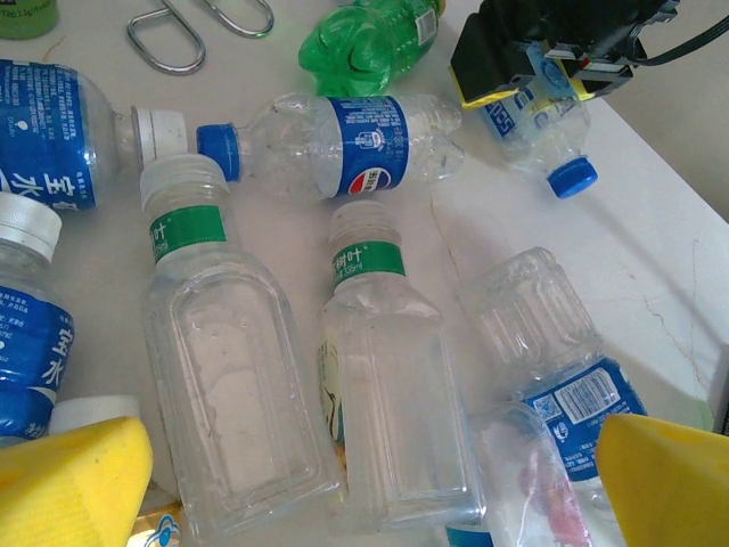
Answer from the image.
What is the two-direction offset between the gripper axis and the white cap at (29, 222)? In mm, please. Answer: 133 mm left / 15 mm up
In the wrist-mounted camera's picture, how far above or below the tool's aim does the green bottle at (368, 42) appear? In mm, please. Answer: 81 mm up
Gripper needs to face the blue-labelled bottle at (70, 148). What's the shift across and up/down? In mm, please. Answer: 122 mm left / 39 mm up
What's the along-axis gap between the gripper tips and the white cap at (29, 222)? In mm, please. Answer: 94 mm
